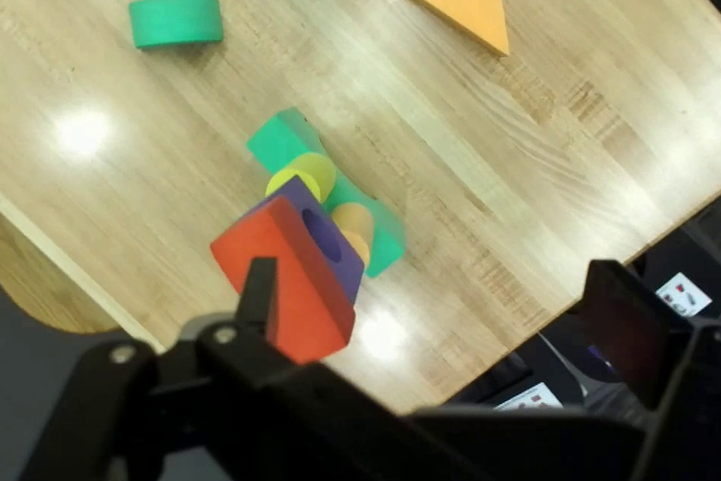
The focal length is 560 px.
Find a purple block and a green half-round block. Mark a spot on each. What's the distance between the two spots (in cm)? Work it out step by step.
Purple block: pixel (350, 272), depth ≈ 33.8 cm
Green half-round block: pixel (176, 21), depth ≈ 46.6 cm
Difference across the image ≈ 24.1 cm
Depth difference = 46.6 − 33.8 = 12.8 cm
Straight-line distance = √(difference across the image² + depth difference²) = √(24.1² + 12.8²) = 27.3 cm
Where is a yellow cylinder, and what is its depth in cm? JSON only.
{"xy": [315, 170], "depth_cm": 39.1}
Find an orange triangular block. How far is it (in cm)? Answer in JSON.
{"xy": [470, 4], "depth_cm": 43.3}
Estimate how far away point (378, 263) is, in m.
0.457
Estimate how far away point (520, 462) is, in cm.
8.4
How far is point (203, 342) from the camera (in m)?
0.111
